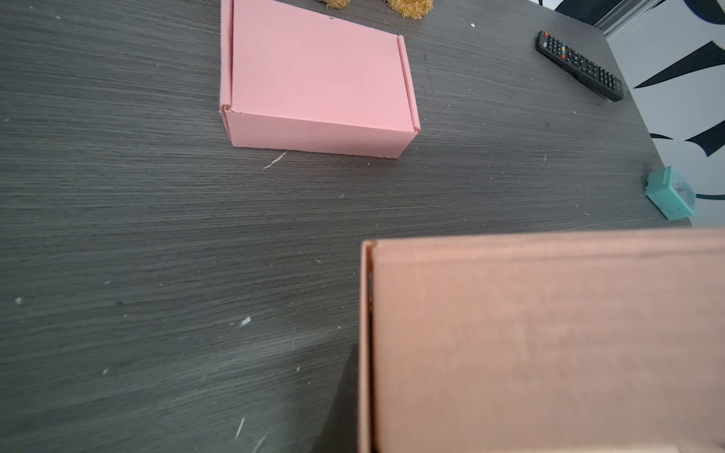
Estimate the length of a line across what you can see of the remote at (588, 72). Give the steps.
True span ≈ 18.1 cm
Edges: (537, 40), (623, 95)
Span in the image = √((623 − 537)² + (95 − 40)²) = 102 px
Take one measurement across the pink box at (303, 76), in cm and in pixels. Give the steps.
True span ≈ 15.3 cm
Edges: (221, 70), (412, 85)
Span in the image = √((412 − 221)² + (85 − 70)²) = 192 px
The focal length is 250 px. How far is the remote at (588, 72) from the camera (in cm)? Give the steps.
Distance = focal length × true span / span in the image = 250 × 18.1 / 102 = 44.4 cm
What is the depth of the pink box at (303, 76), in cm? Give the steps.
Distance = focal length × true span / span in the image = 250 × 15.3 / 192 = 19.9 cm
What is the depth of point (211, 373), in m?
0.158
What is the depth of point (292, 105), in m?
0.185
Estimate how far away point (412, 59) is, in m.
0.307
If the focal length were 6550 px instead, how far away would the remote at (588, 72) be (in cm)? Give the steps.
Distance = focal length × true span / span in the image = 6550 × 18.1 / 102 = 1162.3 cm
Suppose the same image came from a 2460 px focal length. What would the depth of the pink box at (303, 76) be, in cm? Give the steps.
Distance = focal length × true span / span in the image = 2460 × 15.3 / 192 = 196.0 cm
